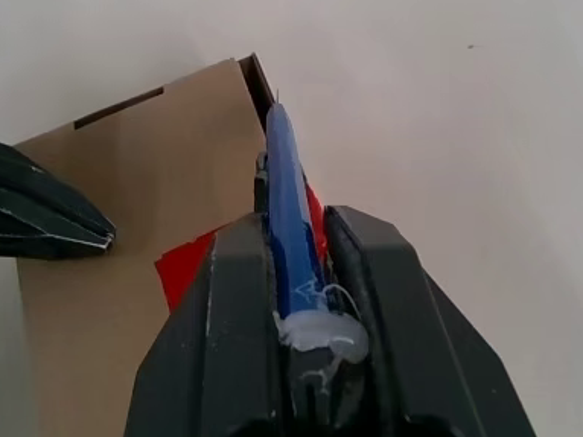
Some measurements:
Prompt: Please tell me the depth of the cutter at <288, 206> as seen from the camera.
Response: 0.09 m

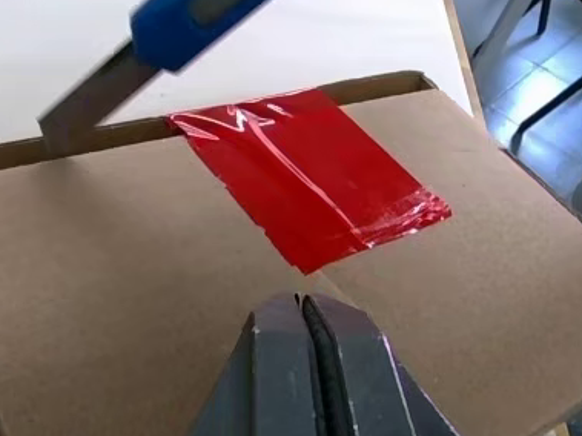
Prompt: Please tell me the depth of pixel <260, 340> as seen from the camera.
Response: 0.07 m

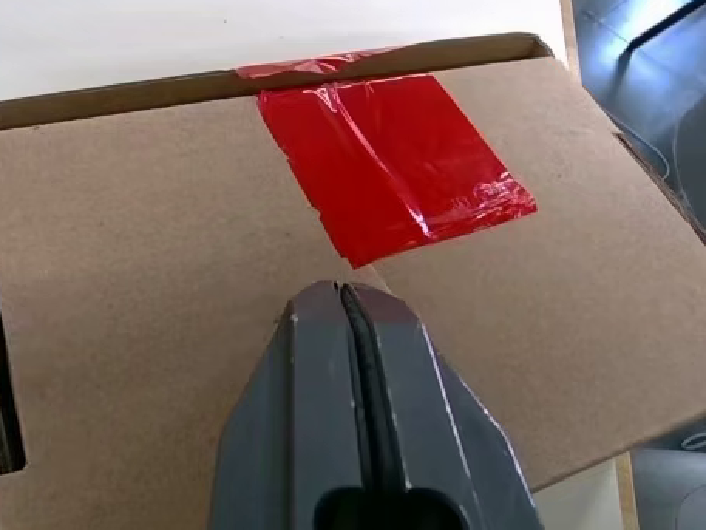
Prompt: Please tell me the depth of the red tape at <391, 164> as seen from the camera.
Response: 0.13 m

